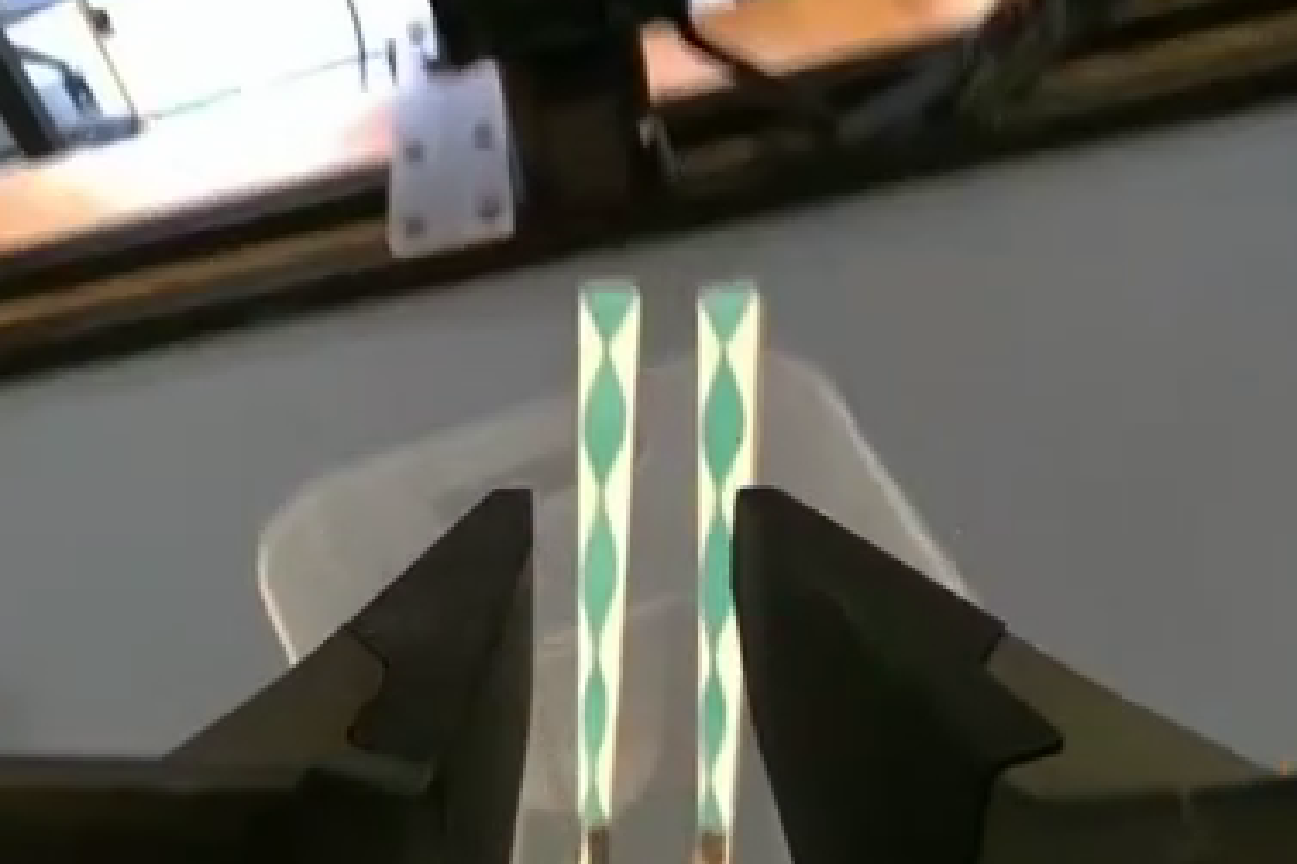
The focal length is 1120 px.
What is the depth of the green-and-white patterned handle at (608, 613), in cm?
24.6
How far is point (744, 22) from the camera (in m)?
0.537
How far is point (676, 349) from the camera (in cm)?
38.8
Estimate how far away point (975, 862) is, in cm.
6.0
